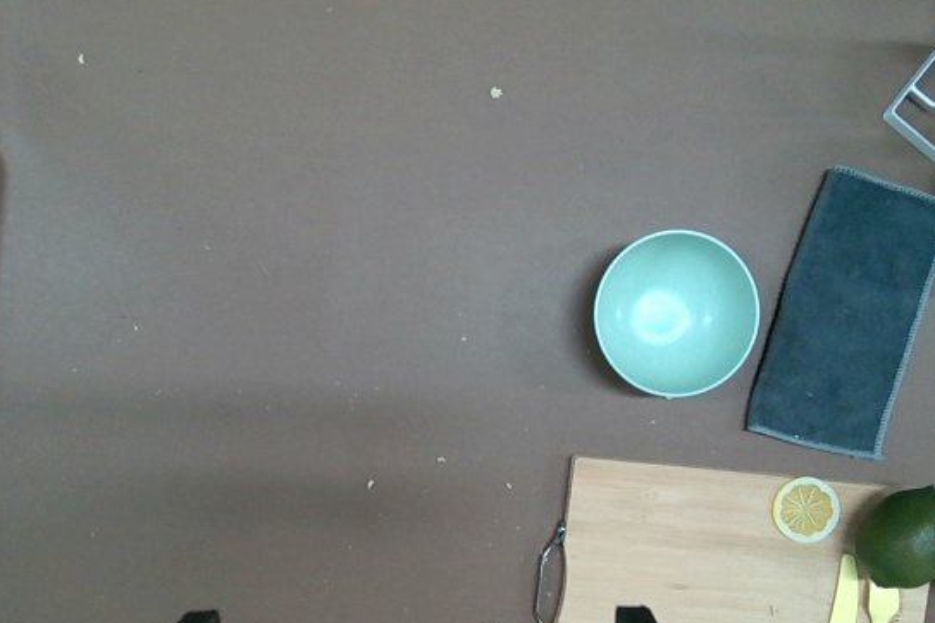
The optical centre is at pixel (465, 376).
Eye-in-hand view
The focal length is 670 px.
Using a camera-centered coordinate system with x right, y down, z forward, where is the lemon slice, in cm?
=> (29.7, 11.3, 57.3)
